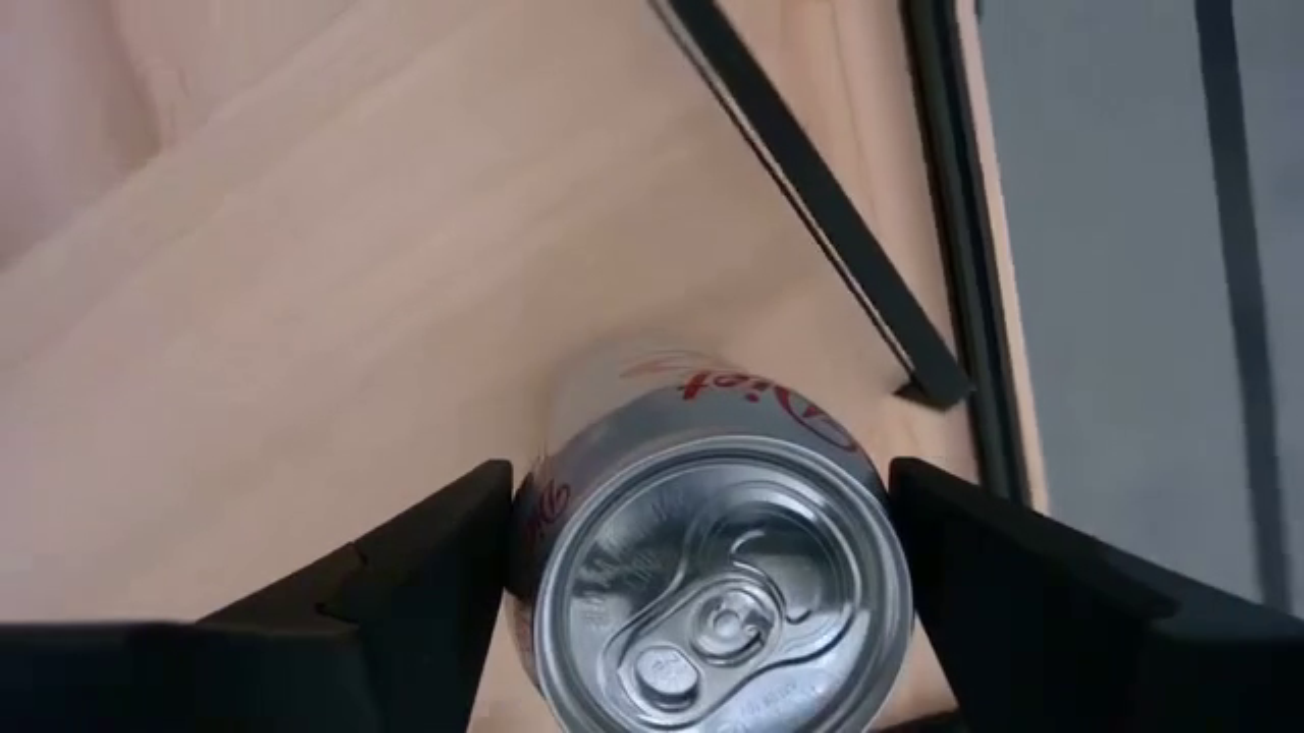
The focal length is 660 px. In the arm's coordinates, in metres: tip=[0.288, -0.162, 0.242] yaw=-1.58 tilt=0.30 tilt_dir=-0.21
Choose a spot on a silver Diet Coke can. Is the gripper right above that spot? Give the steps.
Silver Diet Coke can: at (712, 550)
Going straight down, the gripper lands at: (710, 483)
Offset right in the image ≈ -0.002 m
Offset up in the image ≈ -0.005 m
Image right, in the arm's axes = (cos(yaw), sin(yaw)) = (cos(-1.58), sin(-1.58)) = (-0.009, -1.000)
Image up, in the arm's axes = (-sin(yaw), cos(yaw)) = (1.000, -0.009)
Move = offset right × image right + offset up × image up = -0.002 × (-0.009, -1.000) + (-0.005) × (1.000, -0.009) = (-0.005, 0.002) m
Goal = tip + move = (0.288, -0.162) + (-0.005, 0.002) = (0.283, -0.160) m
Distance to move = √((-0.005)² + 0.002²) = 0.005 m
Lined up (within 0.02 m)? 0.005 < 0.02, so yes
